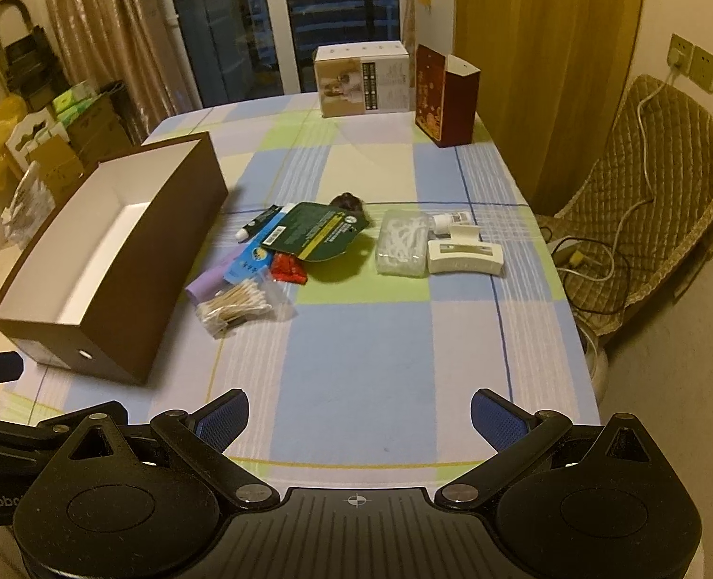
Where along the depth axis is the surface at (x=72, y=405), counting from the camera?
The distance from the camera to the surface at (x=72, y=405) is 281 mm.
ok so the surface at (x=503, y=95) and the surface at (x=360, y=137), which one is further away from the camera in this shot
As for the surface at (x=503, y=95) and the surface at (x=360, y=137), the farther away is the surface at (x=503, y=95).
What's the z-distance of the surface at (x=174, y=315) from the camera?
In this image, the depth of the surface at (x=174, y=315) is roughly 354 mm.
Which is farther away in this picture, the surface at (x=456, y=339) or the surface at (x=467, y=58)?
Given the surface at (x=456, y=339) and the surface at (x=467, y=58), the farther one from the lens is the surface at (x=467, y=58).
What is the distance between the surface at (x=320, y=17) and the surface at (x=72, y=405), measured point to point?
As the crow flies, the surface at (x=320, y=17) to the surface at (x=72, y=405) is 2176 mm.
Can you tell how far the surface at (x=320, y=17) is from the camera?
The camera sees the surface at (x=320, y=17) at a depth of 1551 mm.
